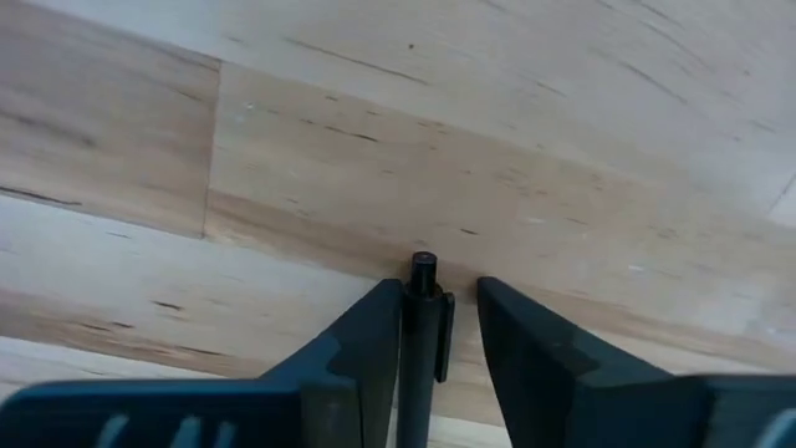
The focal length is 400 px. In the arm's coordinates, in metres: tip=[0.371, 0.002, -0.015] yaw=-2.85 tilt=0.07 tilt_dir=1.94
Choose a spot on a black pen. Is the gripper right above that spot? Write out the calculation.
Black pen: at (421, 336)
Spot straight below the gripper: (444, 292)
Error right in the image ≈ -0.007 m
Error up in the image ≈ -0.003 m
Image right, in the arm's axes = (cos(yaw), sin(yaw)) = (cos(-2.85), sin(-2.85)) = (-0.958, -0.287)
Image up, in the arm's axes = (-sin(yaw), cos(yaw)) = (0.287, -0.958)
Move = error right × image right + error up × image up = -0.007 × (-0.958, -0.287) + (-0.003) × (0.287, -0.958) = (0.006, 0.005) m
New position = tip + move = (0.371, 0.002) + (0.006, 0.005) = (0.377, 0.007) m
Distance to move = √(0.006² + 0.005²) = 0.008 m
Lined up (within 0.02 m)? 0.008 < 0.02, so yes
